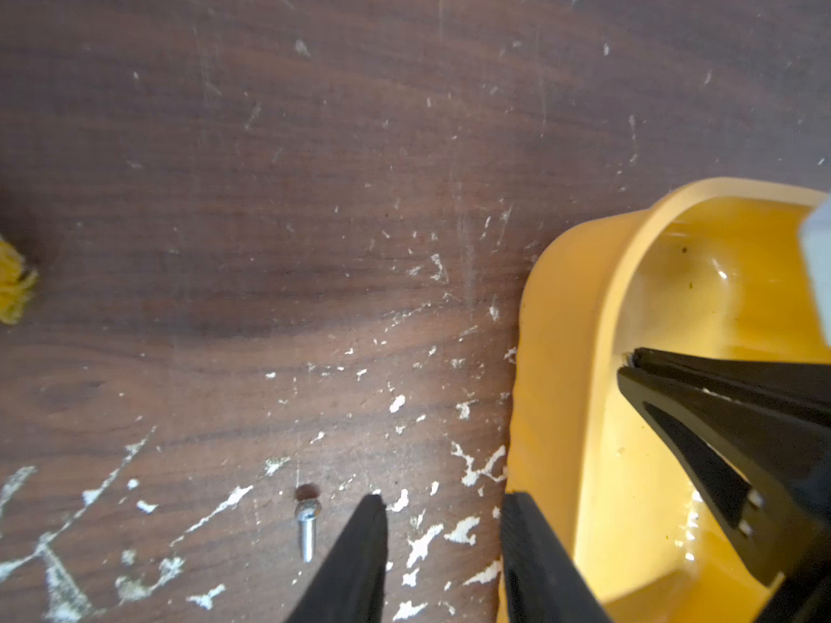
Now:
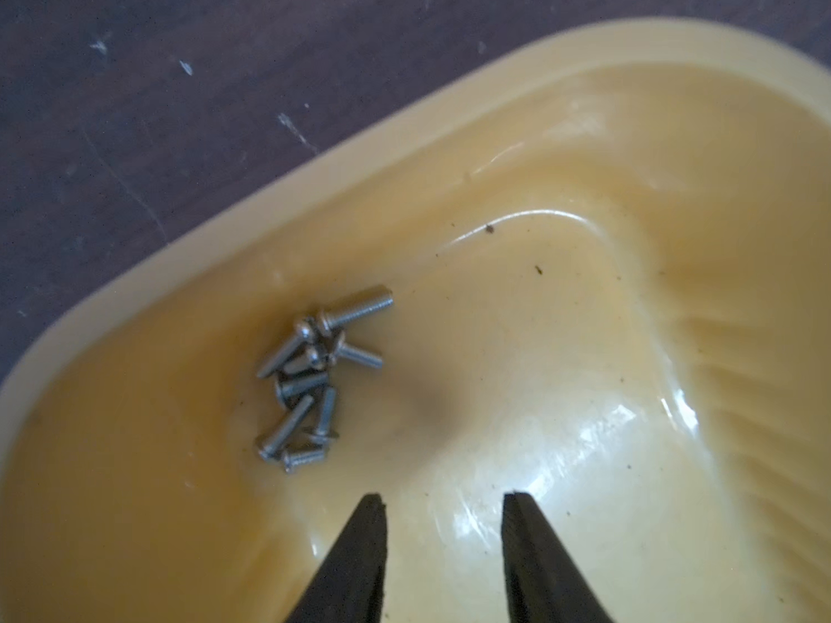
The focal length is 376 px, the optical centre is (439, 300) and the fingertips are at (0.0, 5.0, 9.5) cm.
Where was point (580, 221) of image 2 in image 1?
[714, 273]
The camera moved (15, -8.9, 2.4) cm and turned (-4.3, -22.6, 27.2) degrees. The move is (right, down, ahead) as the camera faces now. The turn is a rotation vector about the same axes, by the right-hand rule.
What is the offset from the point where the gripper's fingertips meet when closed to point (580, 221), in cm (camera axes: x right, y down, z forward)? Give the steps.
Match in image 1: (714, 273)
Lens distortion: small
Without the rotation = (714, 273) rotated by (4.3, 22.6, -27.2) degrees = (977, -17)
Parallax in x = 977 − 580 = 397 px
Pixels from centre = 977 − 439 = 538 px
Depth = (focal length × move right − pixels from centre × move ahead) ÷ parallax = (376 × 15 − 538 × 2.4) ÷ 397 = (5640 − 1291.2) ÷ 397 = 4348.8 ÷ 397 = 11.0 cm
Right of the camera = (x − centre x) × depth ÷ focal length = (580 − 439) × 11.0 ÷ 376 = 4.1 cm
Down from the camera = (y − centre y) × depth ÷ focal length = (221 − 300) × 11.0 ÷ 376 = -2.3 cm
From the fingertips = (right, down, depth) − fingertips = (4.1, -2.3, 11.0) − (0.0, 5.0, 9.5) = (4.1, -7.3, 1.5) cm
Between the fingers? no
